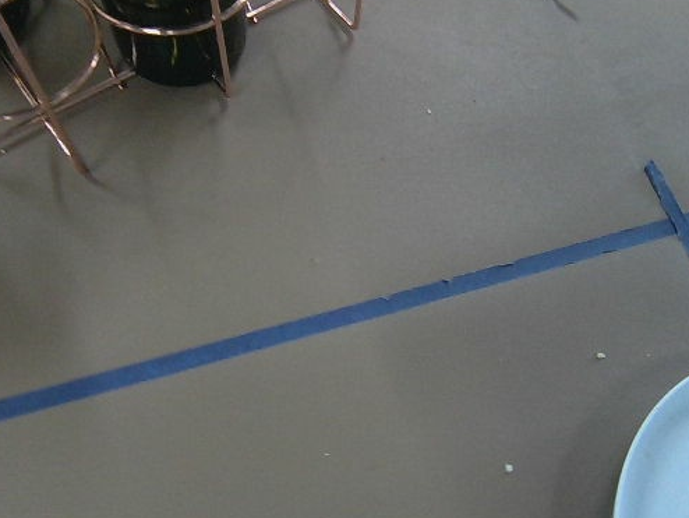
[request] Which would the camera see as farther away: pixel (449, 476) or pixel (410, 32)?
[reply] pixel (410, 32)
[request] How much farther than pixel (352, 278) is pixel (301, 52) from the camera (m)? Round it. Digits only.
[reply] 0.06
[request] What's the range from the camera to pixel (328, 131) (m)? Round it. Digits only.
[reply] 0.36
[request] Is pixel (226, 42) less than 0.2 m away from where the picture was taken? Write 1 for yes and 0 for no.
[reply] 0
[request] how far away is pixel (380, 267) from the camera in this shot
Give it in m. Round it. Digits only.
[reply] 0.32
